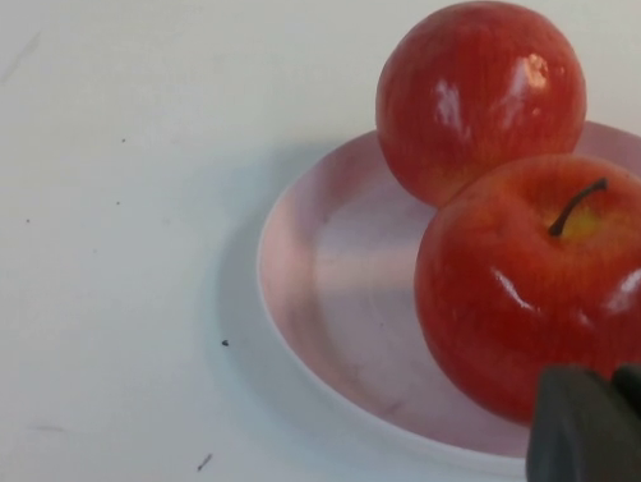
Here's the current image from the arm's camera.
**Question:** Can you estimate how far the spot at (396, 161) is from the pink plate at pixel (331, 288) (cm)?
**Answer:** 5.6 centimetres

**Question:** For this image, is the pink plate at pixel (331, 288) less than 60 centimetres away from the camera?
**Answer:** Yes

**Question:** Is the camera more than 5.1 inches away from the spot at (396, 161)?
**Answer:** Yes

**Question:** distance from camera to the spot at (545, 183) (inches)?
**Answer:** 9.0 inches

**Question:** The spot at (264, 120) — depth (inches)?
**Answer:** 15.9 inches

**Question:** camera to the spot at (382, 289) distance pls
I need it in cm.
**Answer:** 30.3 centimetres

